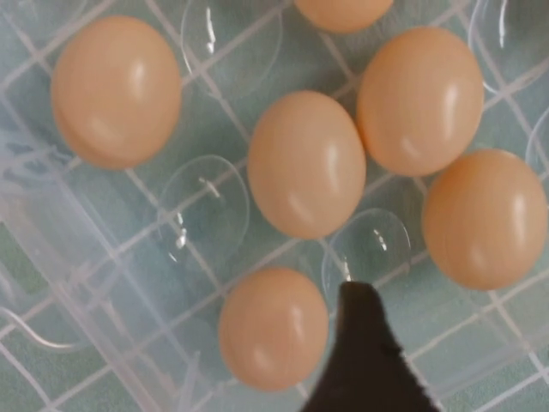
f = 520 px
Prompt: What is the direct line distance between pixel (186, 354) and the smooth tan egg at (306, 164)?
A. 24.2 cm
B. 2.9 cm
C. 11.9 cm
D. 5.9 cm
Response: C

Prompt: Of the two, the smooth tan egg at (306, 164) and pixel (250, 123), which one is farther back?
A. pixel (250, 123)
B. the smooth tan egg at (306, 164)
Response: A

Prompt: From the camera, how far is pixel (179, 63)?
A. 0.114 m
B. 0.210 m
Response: B

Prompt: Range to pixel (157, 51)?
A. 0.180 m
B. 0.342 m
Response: A

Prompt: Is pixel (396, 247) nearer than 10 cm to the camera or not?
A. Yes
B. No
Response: B

